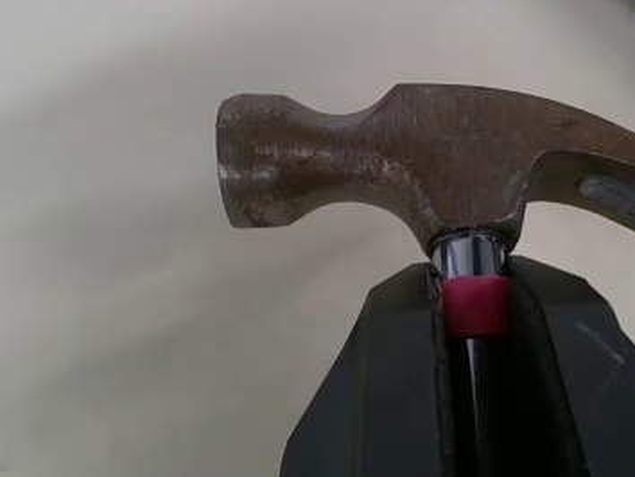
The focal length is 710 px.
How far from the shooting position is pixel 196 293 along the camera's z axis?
0.137 m

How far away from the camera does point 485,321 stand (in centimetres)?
8.8

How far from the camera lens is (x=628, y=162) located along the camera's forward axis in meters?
0.092

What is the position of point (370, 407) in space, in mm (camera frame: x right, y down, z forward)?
(5, 16, 67)

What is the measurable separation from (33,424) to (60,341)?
0.015 meters

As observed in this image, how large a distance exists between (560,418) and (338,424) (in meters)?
0.021

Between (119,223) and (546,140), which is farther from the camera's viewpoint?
(119,223)

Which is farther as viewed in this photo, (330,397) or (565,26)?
(565,26)

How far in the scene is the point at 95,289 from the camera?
139mm

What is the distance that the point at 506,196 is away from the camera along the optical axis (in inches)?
3.71

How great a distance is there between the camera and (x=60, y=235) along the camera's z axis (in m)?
0.145

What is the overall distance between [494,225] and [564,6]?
0.092m

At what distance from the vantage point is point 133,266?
0.461 ft

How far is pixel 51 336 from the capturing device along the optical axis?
5.34 inches

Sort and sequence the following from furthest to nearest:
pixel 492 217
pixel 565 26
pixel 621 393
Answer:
pixel 565 26 > pixel 492 217 > pixel 621 393

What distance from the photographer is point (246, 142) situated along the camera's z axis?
0.333ft

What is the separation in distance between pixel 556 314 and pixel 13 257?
0.359ft

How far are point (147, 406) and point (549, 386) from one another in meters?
0.082

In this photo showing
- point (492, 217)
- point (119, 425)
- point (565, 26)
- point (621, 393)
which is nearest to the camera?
point (621, 393)

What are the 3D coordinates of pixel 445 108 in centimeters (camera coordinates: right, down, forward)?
(1.9, -1.9, 10.0)

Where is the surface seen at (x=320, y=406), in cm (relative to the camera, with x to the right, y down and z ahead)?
(0.0, 1.7, 7.1)

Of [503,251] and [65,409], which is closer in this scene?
[503,251]
